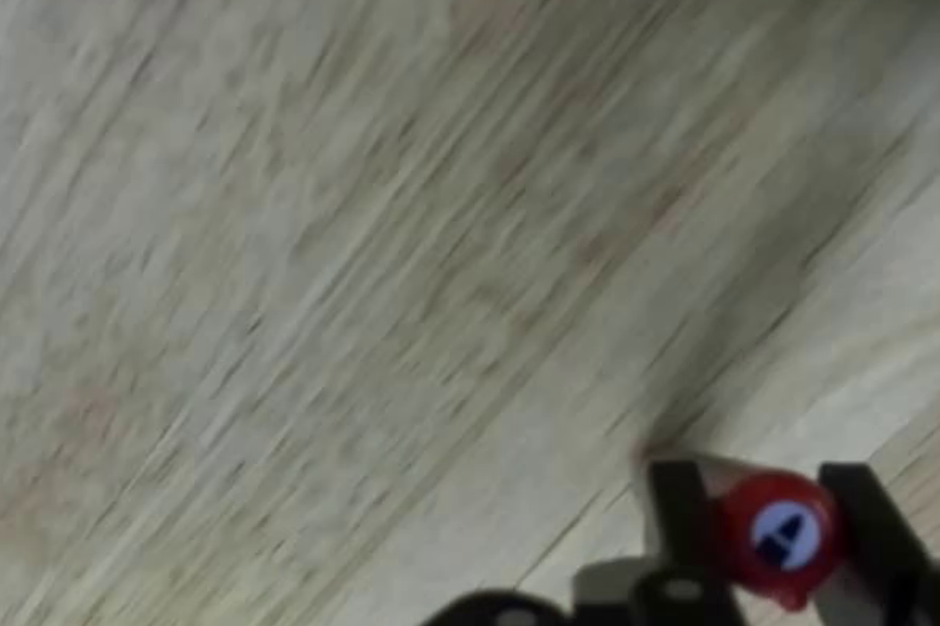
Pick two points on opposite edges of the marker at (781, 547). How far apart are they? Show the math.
Physical size ≈ 1.9 cm
Endpoints: (773, 471), (788, 609)
Size in the image = √((788 - 773)² + (609 - 471)²) = 139 px
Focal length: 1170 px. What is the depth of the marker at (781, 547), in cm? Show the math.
Depth = focal length × physical size / size in the image = 1170 × 1.9 / 139 = 16.0 cm
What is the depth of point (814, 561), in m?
0.156
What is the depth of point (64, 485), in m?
0.249
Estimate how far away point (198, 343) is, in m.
0.235
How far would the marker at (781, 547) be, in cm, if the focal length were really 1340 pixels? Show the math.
Depth = focal length × physical size / size in the image = 1340 × 1.9 / 139 = 18.3 cm
